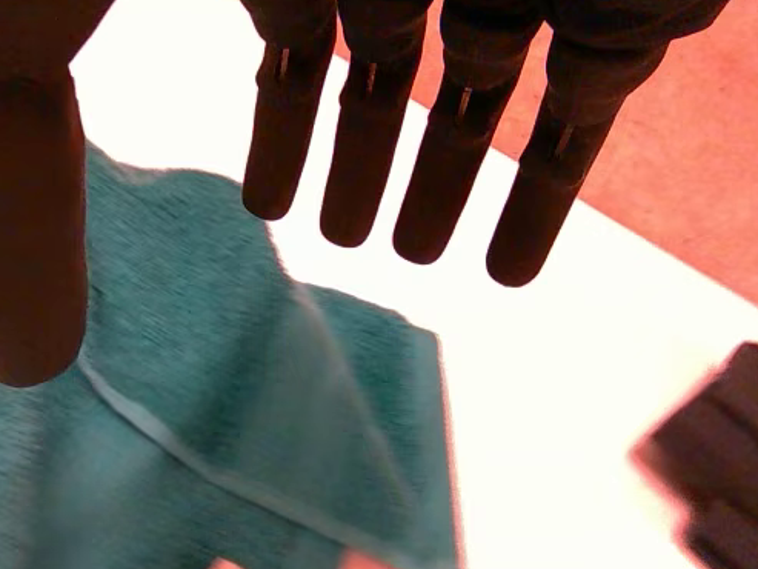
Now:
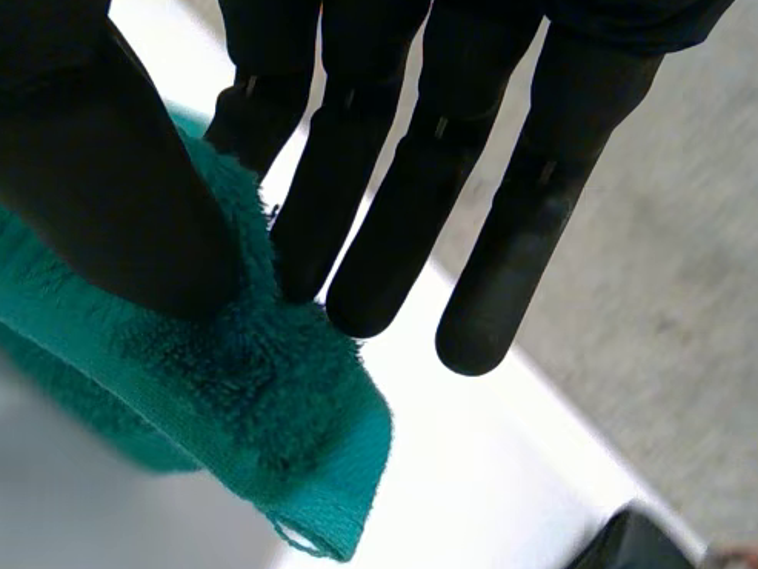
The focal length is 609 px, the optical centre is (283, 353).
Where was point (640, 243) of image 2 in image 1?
[733, 96]
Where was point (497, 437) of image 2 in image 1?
[612, 311]
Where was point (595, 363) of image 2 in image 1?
[710, 222]
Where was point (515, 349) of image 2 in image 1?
[626, 228]
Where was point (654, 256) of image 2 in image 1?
[751, 104]
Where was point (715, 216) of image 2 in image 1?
out of view
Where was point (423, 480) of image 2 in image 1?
[548, 355]
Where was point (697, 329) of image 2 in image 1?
out of view
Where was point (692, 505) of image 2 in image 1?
out of view
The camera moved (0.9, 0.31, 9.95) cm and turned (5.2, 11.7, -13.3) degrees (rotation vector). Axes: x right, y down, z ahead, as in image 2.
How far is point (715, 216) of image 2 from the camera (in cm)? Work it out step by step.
Same point in image 1: out of view, so can't triangulate
Estimated depth ≈ 48.0 cm
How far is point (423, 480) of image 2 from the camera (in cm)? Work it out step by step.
Same point in image 1: (548, 355)
Lens distortion: small
With the camera's turn undone = (548, 355) rotated by (-5.2, -11.7, 13.3) degrees = (400, 452)
Disparity in y = 452 - 480 = -28 px
Pixels from centre = 452 - 353 = 99 px
Depth = (focal length · move down - pixels from centre · move ahead) / disparity = (609 · 0.31 - 99 · 9.95) / (-28) = (188.79 - 985.05) / (-28) = -796.26 / (-28) = 28.4 cm
